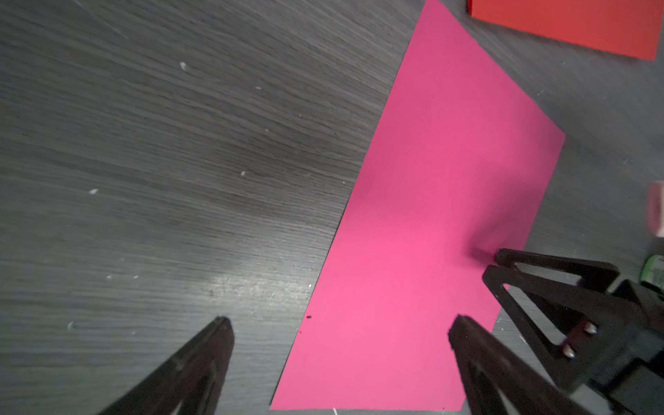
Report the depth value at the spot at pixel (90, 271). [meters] About 0.115 m
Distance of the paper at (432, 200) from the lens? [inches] About 7.5 in
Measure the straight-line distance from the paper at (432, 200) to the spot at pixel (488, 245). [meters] About 0.087 m
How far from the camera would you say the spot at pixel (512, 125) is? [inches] About 8.4 in
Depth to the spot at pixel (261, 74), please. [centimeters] About 13.1 cm
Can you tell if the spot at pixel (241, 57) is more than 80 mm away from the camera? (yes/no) Yes
